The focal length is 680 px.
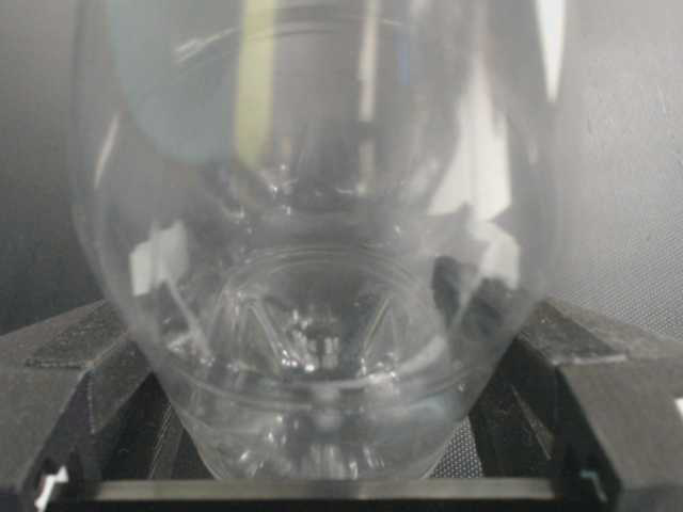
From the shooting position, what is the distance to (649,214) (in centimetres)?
24.8

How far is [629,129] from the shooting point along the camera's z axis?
0.889 ft
